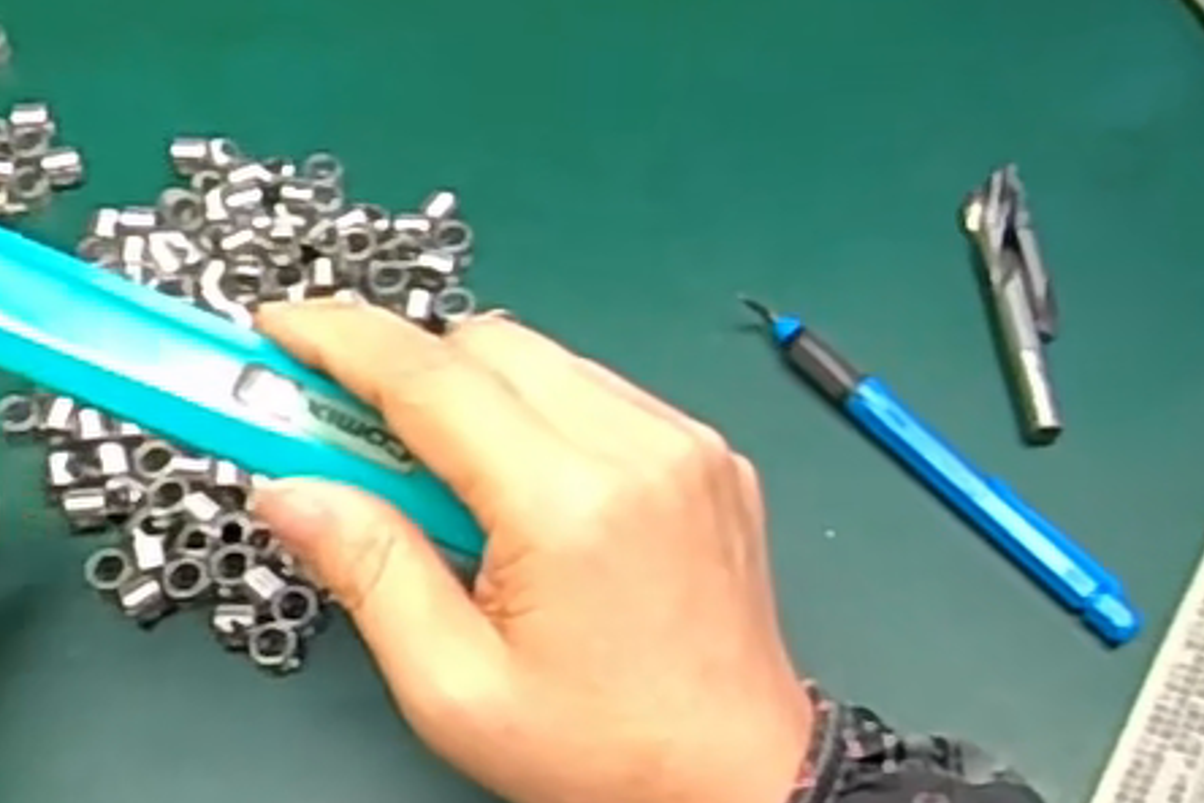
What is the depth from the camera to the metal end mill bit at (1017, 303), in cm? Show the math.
Edge pixels: (985, 179), (1059, 436)
Real span across the view ≈ 7.1 cm
Apparent span = sqrt((1059 - 985)^2 + (436 - 179)^2) = 267 px
Focal length ≈ 1590 px
Depth = focal length * real span / apparent span = 1590 * 7.1 / 267 = 42.3 cm
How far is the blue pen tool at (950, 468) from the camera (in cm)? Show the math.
Edge pixels: (748, 299), (1137, 635)
Real span across the view ≈ 12.7 cm
Apparent span = sqrt((1137 - 748)^2 + (635 - 299)^2) = 514 px
Depth = focal length * real span / apparent span = 1590 * 12.7 / 514 = 39.3 cm
